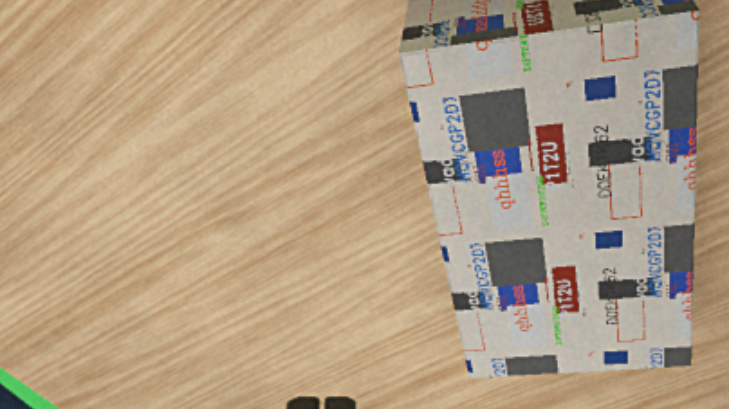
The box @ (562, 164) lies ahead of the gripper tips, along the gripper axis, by 3.7 in.
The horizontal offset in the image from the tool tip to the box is 2.3 in right.
